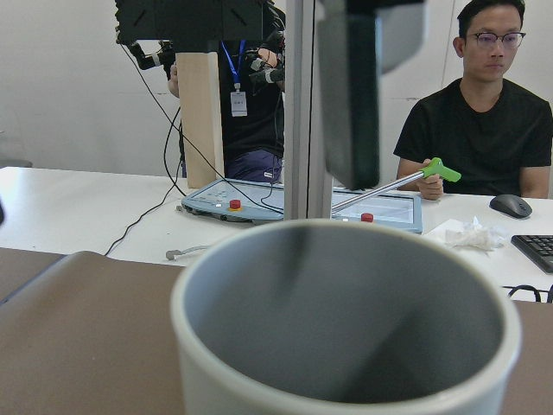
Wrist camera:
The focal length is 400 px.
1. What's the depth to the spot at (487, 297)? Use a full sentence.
The spot at (487, 297) has a depth from the camera of 10.9 cm.
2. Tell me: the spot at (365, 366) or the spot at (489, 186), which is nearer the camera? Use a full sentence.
Checking the spot at (365, 366) against the spot at (489, 186), the one with less depth is the spot at (365, 366).
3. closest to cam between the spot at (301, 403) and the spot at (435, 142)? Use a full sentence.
Comparing how far the spot at (301, 403) and the spot at (435, 142) are from the camera, the nearer is the spot at (301, 403).
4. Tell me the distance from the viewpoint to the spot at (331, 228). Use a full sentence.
The distance from the camera to the spot at (331, 228) is 14.0 cm.
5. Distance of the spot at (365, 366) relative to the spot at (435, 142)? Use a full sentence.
The real-world distance between the spot at (435, 142) and the spot at (365, 366) is approximately 133.5 cm.
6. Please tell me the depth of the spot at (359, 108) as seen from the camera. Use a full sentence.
Along the camera's viewing axis, the spot at (359, 108) is 15.0 cm out.
